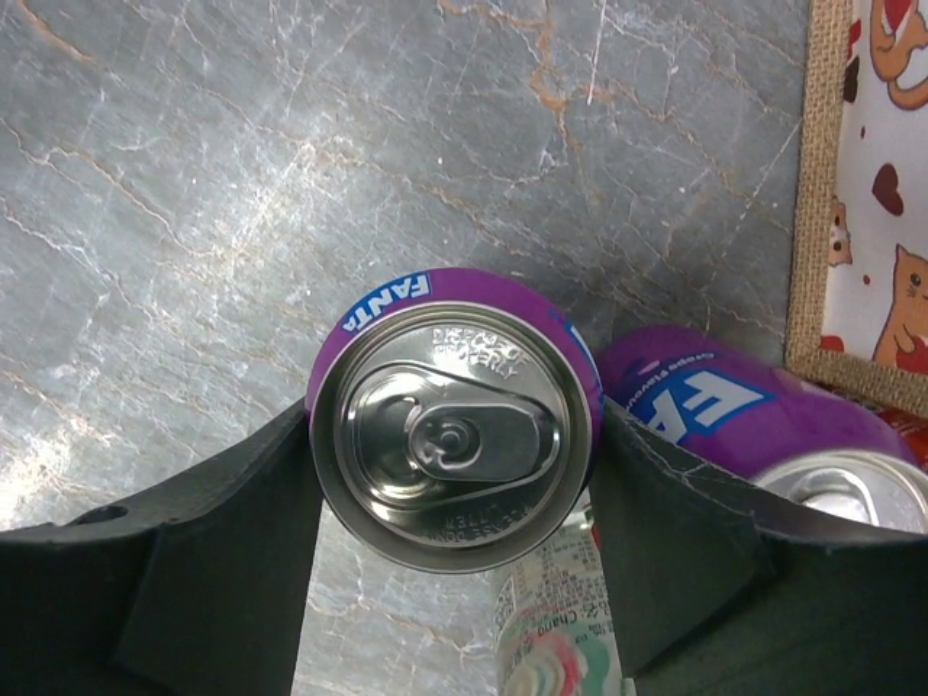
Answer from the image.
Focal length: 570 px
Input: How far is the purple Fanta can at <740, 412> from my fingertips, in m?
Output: 0.068 metres.
